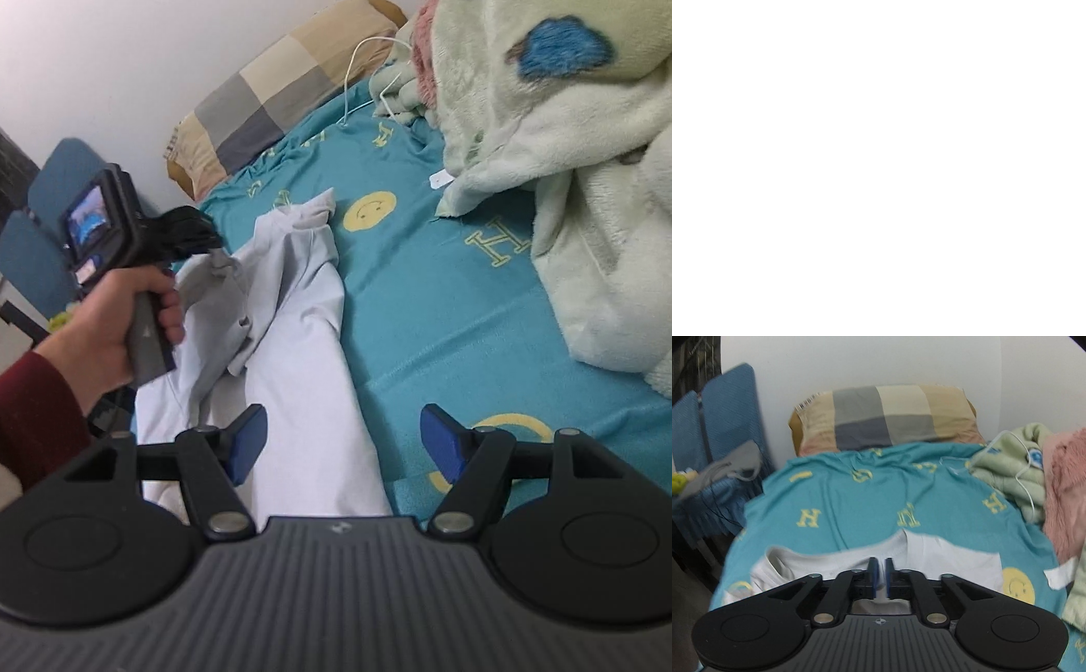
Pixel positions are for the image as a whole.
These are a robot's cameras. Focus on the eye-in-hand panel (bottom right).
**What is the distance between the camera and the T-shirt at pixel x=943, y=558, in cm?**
20.2 cm

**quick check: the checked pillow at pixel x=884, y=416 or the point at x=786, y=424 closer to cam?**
The checked pillow at pixel x=884, y=416

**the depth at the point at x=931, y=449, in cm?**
50.2 cm

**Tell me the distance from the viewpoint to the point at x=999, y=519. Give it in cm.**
30.5 cm

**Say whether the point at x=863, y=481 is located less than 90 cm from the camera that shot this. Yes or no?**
Yes

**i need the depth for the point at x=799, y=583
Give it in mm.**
86 mm

